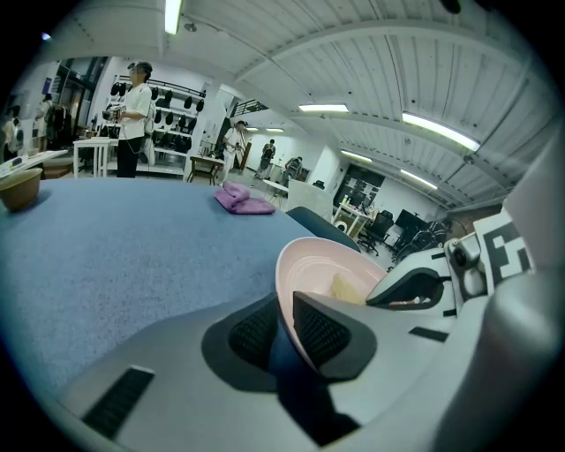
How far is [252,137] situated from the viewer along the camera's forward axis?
15.676ft

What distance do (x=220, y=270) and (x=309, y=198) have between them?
73.0 cm

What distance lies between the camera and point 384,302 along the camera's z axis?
0.384 feet

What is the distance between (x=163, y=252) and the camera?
0.408 ft

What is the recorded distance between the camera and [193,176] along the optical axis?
2279 millimetres

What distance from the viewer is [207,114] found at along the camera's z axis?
214.5cm

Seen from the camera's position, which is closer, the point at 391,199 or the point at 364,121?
the point at 364,121

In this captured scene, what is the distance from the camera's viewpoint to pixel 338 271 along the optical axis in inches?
8.64

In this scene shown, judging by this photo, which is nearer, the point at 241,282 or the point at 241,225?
the point at 241,282

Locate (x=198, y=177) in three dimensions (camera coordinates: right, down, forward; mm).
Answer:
(-1754, -1038, 2439)

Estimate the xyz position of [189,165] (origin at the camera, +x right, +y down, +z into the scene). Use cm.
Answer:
(-202.1, -133.3, 242.6)

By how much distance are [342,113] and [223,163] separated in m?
2.873

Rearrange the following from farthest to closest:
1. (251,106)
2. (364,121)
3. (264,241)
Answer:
(251,106), (364,121), (264,241)

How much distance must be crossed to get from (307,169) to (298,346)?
4629mm

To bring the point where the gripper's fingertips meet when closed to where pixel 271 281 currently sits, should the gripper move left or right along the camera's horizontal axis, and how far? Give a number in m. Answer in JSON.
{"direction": "left", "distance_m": 0.021}

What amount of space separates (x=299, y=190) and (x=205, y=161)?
2244 millimetres

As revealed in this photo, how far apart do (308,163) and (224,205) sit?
4475mm

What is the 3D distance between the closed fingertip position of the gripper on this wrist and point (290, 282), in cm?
4.7

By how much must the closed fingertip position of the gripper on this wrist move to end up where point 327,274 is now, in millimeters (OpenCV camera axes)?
(63, 24, 88)

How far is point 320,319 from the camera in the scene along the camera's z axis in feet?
0.244

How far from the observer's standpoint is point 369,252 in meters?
2.904

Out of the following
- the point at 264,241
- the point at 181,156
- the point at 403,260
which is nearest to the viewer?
the point at 403,260

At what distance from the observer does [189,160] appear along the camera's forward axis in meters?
2.379

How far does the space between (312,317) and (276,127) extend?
5.618m

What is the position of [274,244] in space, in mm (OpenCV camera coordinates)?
(-13, 33, 241)

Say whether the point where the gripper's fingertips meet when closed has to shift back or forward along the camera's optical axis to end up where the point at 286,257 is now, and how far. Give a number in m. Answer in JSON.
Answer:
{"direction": "forward", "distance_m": 0.051}

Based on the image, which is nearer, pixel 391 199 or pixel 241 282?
pixel 241 282
